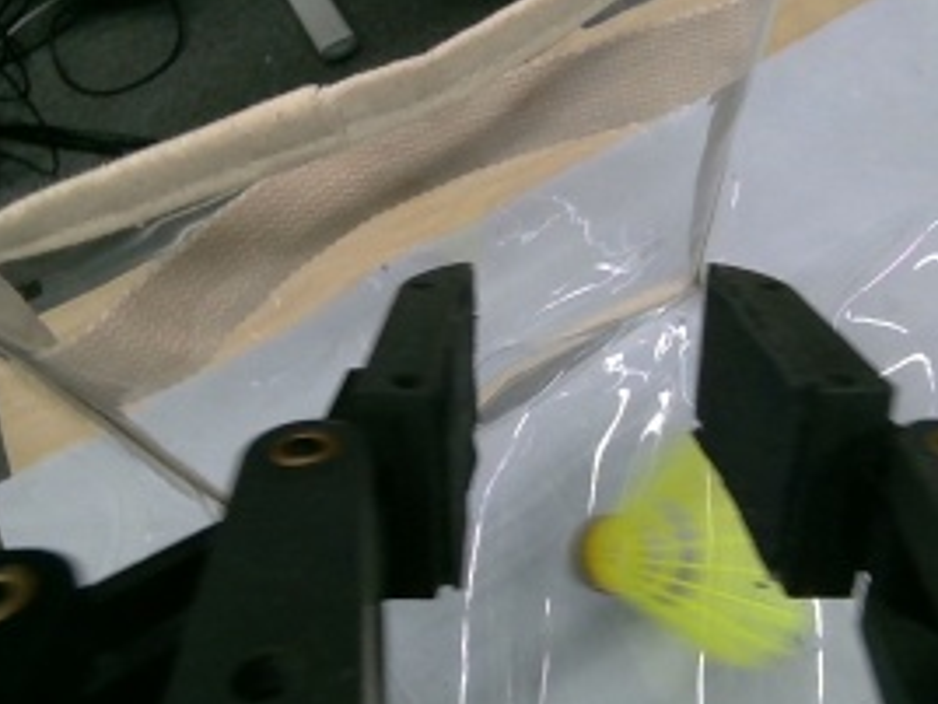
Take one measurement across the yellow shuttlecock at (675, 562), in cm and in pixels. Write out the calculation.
True size ≈ 7.1 cm
Edges: (630, 492), (739, 663)
Size in the image = √((739 − 630)² + (663 − 492)²) = 203 px
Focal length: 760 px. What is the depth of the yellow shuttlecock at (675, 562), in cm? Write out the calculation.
Distance from the camera = focal length × true size / size in the image = 760 × 7.1 / 203 = 26.6 cm
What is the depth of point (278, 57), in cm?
138.9
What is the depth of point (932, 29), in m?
0.384
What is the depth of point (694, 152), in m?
0.367
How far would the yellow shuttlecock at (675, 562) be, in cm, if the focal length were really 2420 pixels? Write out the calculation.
Distance from the camera = focal length × true size / size in the image = 2420 × 7.1 / 203 = 84.6 cm
